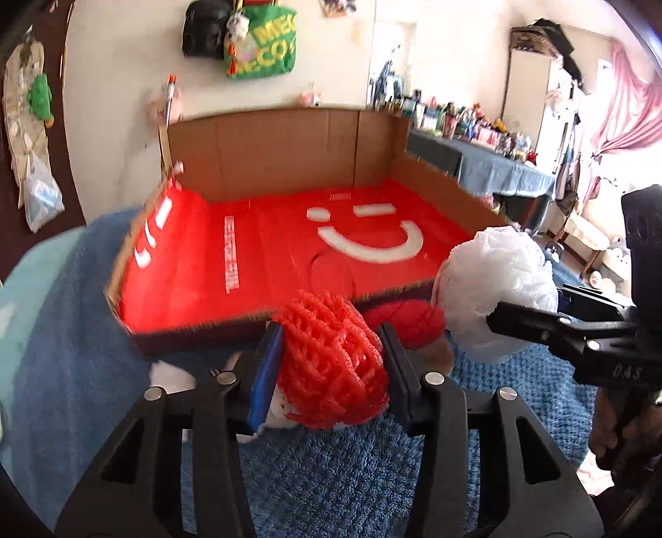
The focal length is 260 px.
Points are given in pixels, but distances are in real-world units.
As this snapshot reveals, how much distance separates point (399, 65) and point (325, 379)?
5.455ft

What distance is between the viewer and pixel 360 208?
0.37 meters

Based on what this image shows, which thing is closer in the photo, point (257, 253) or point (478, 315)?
point (478, 315)

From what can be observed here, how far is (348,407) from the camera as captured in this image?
87 millimetres

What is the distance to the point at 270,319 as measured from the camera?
0.15m

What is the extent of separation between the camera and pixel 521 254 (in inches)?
4.71

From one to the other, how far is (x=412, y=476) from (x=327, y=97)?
146.3cm

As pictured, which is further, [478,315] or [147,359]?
[147,359]

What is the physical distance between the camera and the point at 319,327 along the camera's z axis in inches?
4.12

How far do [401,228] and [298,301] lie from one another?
0.24m

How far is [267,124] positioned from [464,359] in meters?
0.36

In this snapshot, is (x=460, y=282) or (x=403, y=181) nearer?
(x=460, y=282)

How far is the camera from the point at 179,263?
0.22m

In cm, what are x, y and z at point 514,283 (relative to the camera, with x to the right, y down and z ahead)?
(10.3, 1.1, 11.4)

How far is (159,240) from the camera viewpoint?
219 mm

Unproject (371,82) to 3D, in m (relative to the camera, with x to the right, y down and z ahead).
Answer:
(0.245, -1.033, 1.169)

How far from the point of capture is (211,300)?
20.3cm

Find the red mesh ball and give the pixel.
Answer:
(333, 364)

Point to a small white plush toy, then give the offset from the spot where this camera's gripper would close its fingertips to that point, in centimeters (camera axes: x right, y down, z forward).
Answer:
(277, 409), offset (-2.9, 4.9, -0.2)
